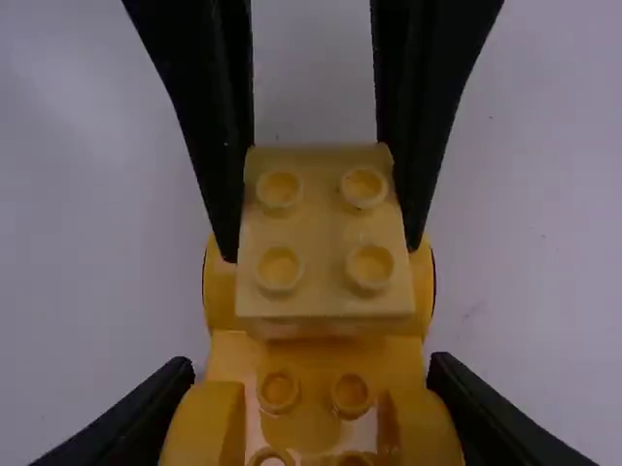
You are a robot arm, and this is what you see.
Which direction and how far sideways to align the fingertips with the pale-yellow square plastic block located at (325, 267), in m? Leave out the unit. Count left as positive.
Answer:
-0.002
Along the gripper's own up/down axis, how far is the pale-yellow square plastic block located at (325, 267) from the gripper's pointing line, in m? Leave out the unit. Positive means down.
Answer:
-0.036
